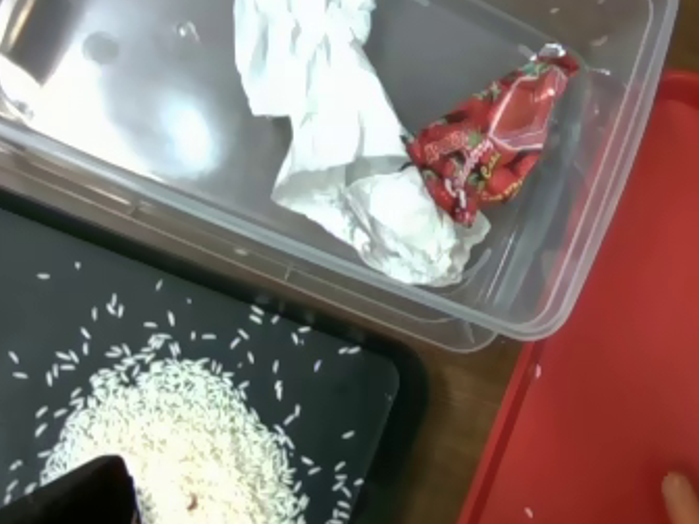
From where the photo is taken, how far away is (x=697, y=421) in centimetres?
36.9

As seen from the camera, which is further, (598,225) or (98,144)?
(98,144)

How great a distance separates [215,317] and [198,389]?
0.04 metres

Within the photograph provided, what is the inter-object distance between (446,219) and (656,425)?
179 mm

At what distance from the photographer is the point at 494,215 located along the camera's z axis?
369 millimetres

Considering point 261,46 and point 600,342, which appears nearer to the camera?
point 261,46

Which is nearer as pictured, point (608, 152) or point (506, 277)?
point (608, 152)

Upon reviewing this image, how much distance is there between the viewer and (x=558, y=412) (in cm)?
36.6

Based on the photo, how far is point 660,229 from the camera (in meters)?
0.38

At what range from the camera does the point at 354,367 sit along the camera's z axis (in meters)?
0.36

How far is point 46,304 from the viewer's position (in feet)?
1.19

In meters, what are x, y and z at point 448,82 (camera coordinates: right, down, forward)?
(0.056, -0.101, 0.375)

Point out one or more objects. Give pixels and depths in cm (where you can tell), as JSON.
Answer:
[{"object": "tissue", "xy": [331, 86], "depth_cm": 33.3}, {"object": "clear tub", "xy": [612, 107]}, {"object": "red wrapper", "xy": [489, 140], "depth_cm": 35.0}]

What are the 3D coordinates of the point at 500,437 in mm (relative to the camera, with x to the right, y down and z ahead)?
(83, 97, 364)

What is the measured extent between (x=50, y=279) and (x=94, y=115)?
0.09 meters

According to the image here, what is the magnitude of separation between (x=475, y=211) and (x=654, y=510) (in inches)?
8.05

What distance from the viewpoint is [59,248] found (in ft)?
1.20

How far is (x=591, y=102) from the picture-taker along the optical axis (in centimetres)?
35.9
